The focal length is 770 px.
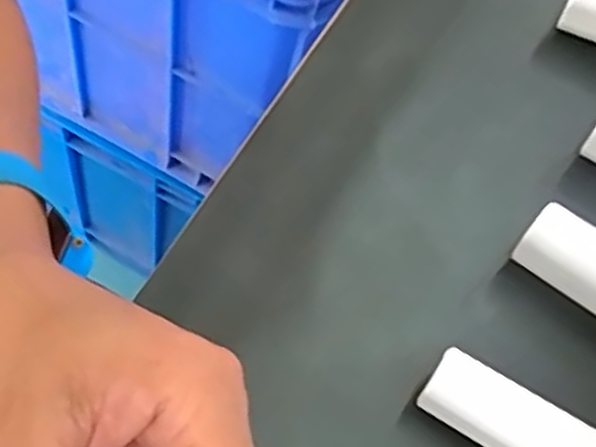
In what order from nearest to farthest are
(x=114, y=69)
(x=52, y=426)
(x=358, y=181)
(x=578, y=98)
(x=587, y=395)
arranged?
(x=52, y=426)
(x=587, y=395)
(x=358, y=181)
(x=578, y=98)
(x=114, y=69)

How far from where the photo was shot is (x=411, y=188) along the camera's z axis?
38.4cm

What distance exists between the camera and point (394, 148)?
15.34 inches

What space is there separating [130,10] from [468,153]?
0.35 m

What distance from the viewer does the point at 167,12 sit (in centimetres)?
60.0

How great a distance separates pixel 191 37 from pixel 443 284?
33.9 centimetres

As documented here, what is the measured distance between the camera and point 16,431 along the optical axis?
0.15 meters

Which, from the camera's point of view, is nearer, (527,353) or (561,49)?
(527,353)

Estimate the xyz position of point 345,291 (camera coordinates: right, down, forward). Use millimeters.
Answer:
(20, 31, 352)

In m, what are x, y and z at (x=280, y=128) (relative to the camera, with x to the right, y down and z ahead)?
(-0.010, -0.045, 0.381)

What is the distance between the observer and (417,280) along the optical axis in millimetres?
359

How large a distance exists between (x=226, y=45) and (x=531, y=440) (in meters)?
0.40

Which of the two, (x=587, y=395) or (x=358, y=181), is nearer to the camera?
(x=587, y=395)

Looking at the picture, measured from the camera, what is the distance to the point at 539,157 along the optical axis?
395mm

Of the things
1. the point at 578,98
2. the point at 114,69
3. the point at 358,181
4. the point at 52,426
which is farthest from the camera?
the point at 114,69

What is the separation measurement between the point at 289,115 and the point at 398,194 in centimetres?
6.5

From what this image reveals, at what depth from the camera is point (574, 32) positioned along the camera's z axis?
0.42 m

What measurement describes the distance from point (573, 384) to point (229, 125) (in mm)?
424

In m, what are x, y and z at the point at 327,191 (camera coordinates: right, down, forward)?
(0.012, -0.014, 0.373)

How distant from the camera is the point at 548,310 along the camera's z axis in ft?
1.17

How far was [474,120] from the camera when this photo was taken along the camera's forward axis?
0.40 meters

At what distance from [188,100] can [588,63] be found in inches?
14.11

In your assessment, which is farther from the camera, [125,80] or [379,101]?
[125,80]
